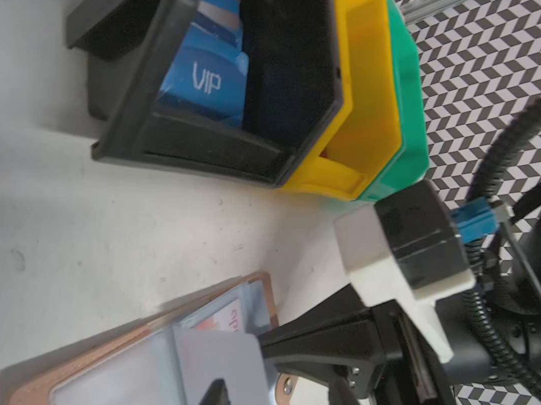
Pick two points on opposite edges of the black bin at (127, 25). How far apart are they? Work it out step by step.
Real span ≈ 14.5 cm
Opposite edges: (66, 29), (335, 29)
Span in pixels = 335 − 66 = 269 px
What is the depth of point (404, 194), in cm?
14.0
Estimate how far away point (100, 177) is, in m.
0.16
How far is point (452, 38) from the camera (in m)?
0.76
